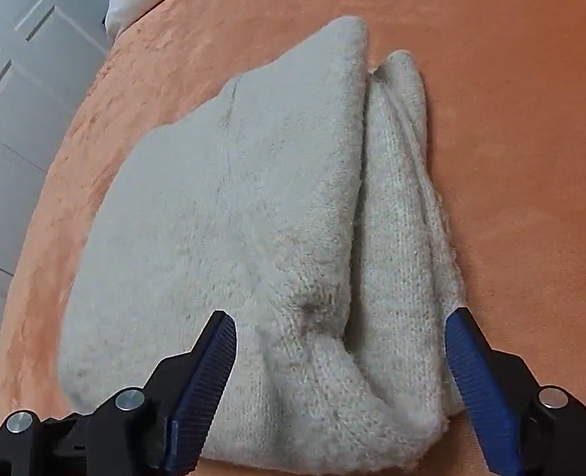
[INFO] the spot at pixel (x=151, y=398) distance from viewpoint: 3 inches
[INFO] nearer to lens (the spot at pixel (x=37, y=423) / the garment at (x=258, y=223)): the spot at pixel (x=37, y=423)
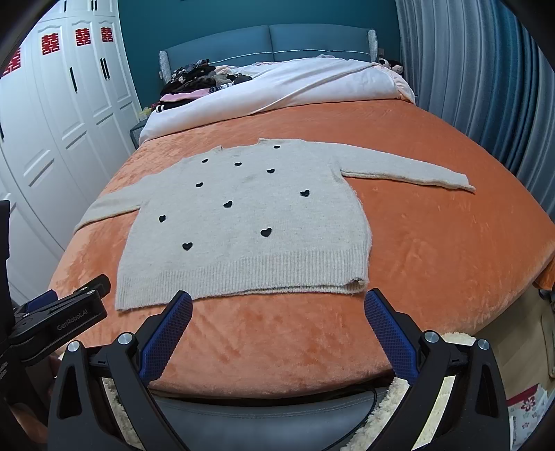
[INFO] the orange blanket at (x=433, y=242) distance from viewpoint: 12 inches
[INFO] nearer to lens (the spot at pixel (x=403, y=138) / the spot at pixel (x=379, y=196)): the spot at pixel (x=379, y=196)
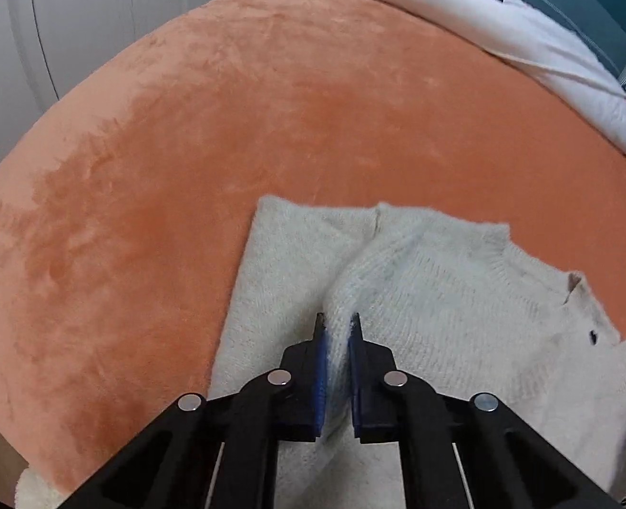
[INFO] the spot at pixel (x=441, y=322) distance from viewpoint: 7 inches
[INFO] nearer to lens (the cream knit sweater at (x=458, y=307) / the spot at pixel (x=252, y=296)): the spot at pixel (x=252, y=296)
